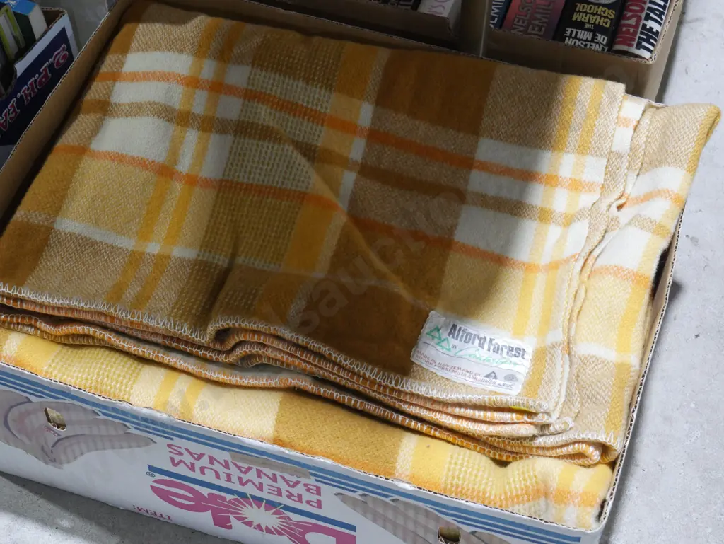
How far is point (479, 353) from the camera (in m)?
0.956
